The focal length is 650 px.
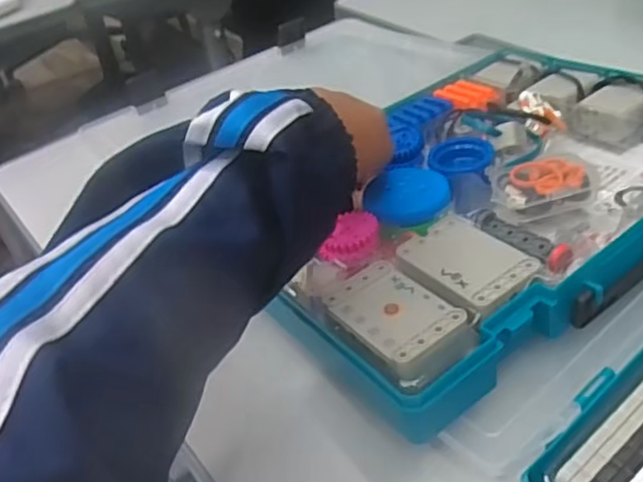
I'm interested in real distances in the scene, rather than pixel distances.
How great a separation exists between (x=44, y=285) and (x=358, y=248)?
9.18 inches

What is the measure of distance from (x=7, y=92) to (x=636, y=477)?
7.896ft

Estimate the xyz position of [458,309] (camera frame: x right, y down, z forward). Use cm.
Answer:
(7.5, 3.8, 35.5)

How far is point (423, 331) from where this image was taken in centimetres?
34.7

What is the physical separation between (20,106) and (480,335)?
2.347 meters

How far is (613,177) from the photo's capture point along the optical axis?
0.478 metres

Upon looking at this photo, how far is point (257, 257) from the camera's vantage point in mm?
284

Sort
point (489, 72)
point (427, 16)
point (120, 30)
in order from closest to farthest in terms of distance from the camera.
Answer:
point (489, 72)
point (427, 16)
point (120, 30)

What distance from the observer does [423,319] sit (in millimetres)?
355

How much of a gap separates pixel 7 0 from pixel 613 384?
3.396 feet

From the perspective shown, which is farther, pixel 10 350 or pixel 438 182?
pixel 438 182

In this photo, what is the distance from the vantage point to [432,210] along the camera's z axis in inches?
17.09

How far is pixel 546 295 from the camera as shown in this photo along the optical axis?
0.354 metres

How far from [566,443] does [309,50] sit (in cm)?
57.8

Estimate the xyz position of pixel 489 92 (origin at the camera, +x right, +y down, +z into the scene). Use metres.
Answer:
(0.146, -0.130, 0.567)

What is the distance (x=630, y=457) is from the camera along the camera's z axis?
0.995 ft

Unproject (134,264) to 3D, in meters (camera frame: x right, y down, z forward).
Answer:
(-0.068, 0.009, 0.235)

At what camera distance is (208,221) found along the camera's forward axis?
0.268 metres

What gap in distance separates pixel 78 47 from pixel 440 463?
2436mm

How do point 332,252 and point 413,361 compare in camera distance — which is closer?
point 413,361

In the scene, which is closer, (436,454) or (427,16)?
(436,454)

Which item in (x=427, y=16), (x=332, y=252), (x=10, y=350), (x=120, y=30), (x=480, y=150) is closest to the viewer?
(x=10, y=350)

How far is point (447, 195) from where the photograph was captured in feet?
1.477
